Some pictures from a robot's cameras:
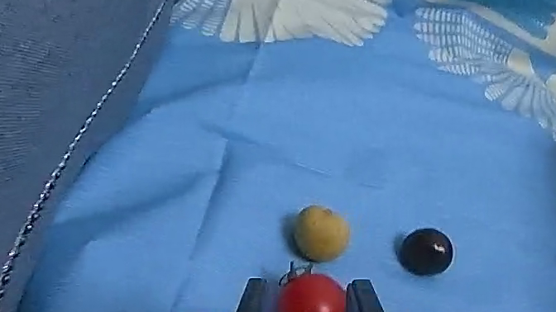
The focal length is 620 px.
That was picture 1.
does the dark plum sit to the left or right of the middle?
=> Right.
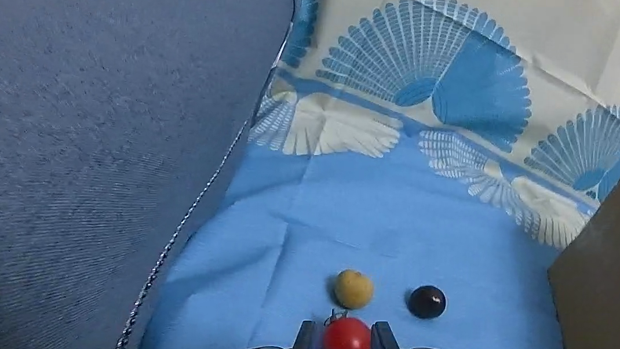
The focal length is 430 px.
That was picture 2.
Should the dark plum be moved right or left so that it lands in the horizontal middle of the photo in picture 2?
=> Left.
